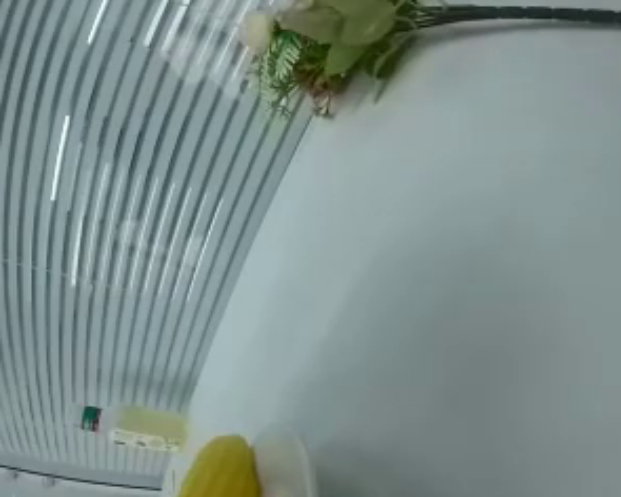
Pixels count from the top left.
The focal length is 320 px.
Depth to pixel x=55, y=418, please.
46.4 centimeters
I want to know how far pixel x=348, y=163 is from the camera.
24.9 centimeters
Tell me which of pixel x=161, y=354 and pixel x=449, y=165 is more distant from the lens.
Pixel x=161, y=354
Pixel x=255, y=106 is how far from the camera?
39.2 centimeters
I need to know which of pixel x=504, y=110 and pixel x=579, y=426 is farther from the camera.
Pixel x=504, y=110
